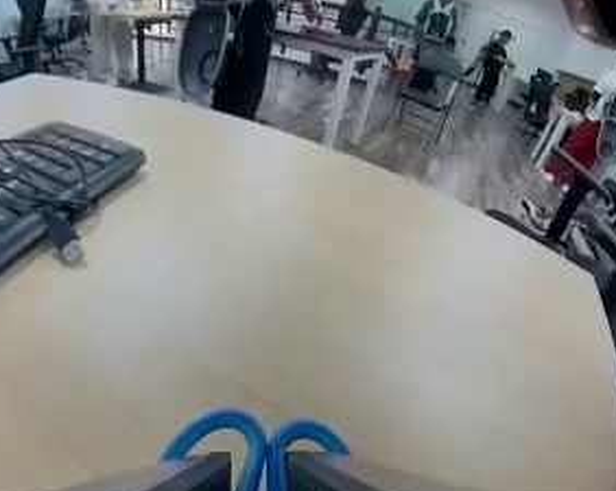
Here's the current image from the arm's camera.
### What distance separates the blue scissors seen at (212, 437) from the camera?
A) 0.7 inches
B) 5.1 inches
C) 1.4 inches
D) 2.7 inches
B

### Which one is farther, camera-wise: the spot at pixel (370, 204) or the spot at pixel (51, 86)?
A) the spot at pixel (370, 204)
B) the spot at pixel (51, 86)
B

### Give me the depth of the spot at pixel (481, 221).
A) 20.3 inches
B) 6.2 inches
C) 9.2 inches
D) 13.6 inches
D

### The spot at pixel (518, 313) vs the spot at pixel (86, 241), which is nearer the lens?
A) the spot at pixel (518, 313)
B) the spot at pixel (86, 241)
B

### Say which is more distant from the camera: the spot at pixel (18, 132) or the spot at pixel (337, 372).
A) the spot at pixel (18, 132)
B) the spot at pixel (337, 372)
A

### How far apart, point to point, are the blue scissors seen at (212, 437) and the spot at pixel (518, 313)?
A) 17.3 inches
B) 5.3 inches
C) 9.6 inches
C

